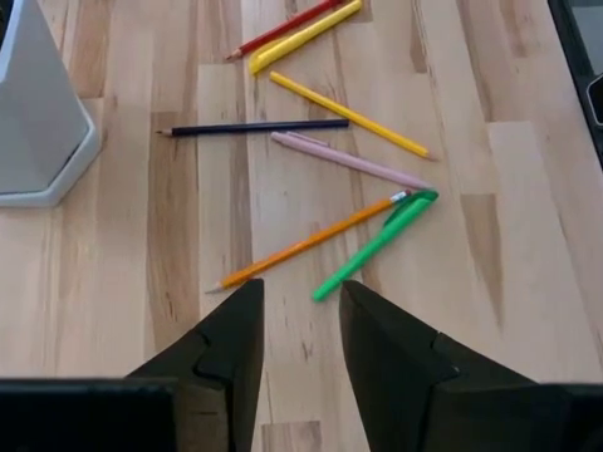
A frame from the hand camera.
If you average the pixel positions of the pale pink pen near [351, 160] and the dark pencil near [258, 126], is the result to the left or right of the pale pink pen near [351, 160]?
left
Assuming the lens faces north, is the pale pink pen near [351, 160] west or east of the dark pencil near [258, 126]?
east
